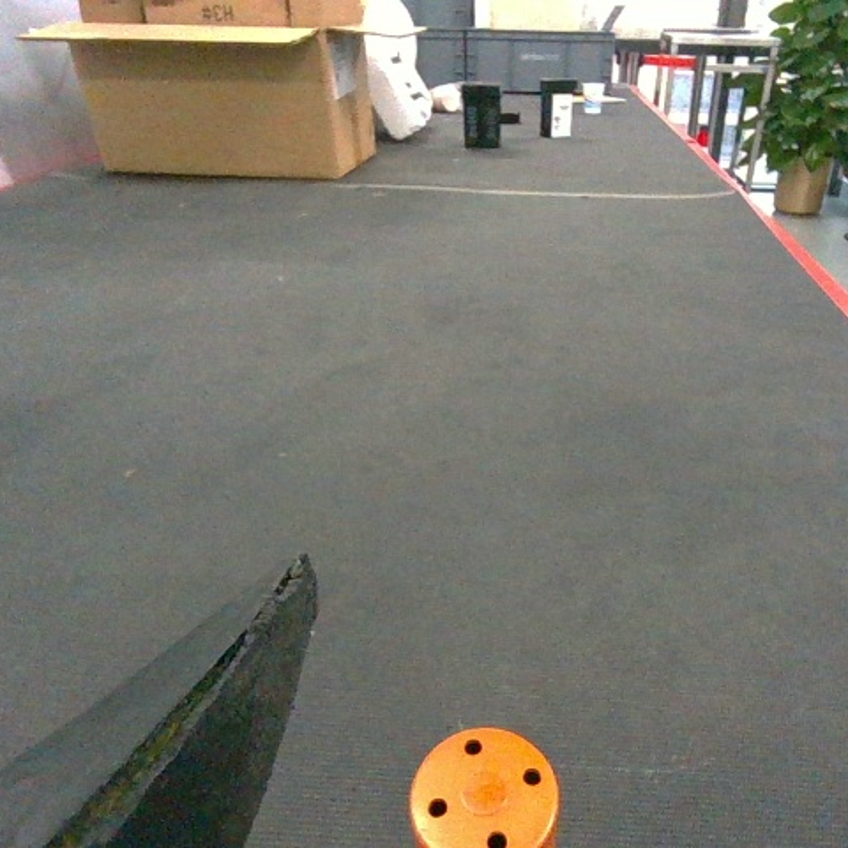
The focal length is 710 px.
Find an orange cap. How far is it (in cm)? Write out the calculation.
Location: (483, 788)
Endpoints: (410, 787), (559, 787)
Size in the image = 559 − 410 = 149 px
True size ≈ 4.7 cm
Distance = focal length × true size ÷ size in the image = 710 × 4.7 ÷ 149 = 22.4 cm
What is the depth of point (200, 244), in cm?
98.3
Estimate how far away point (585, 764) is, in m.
0.311
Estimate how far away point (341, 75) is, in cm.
131.0
